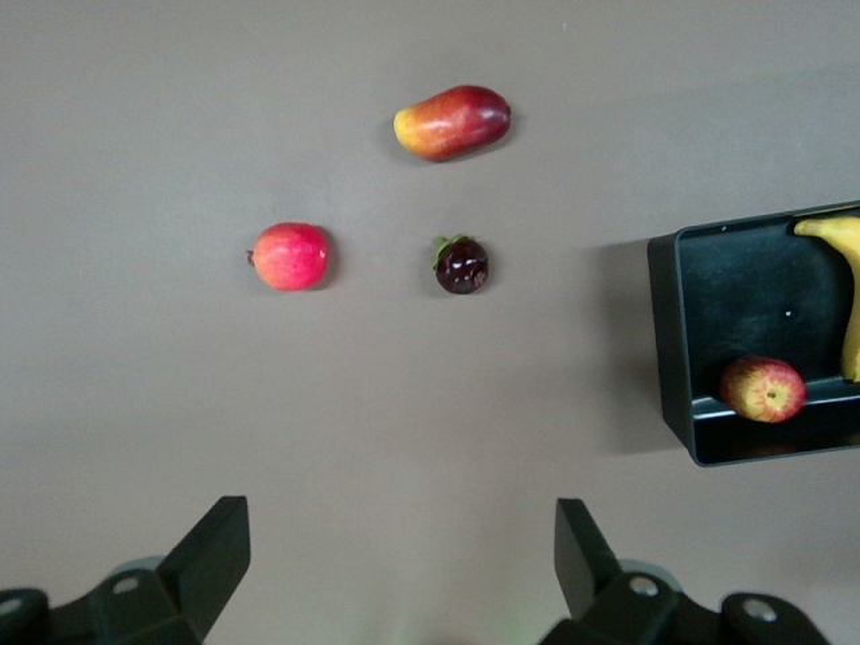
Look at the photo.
Input: how far to the smoother pinkish-red round fruit seen at (288, 255) from the fingertips
Use inches. Reply in plain English.
Output: Estimated at 16.9 inches.
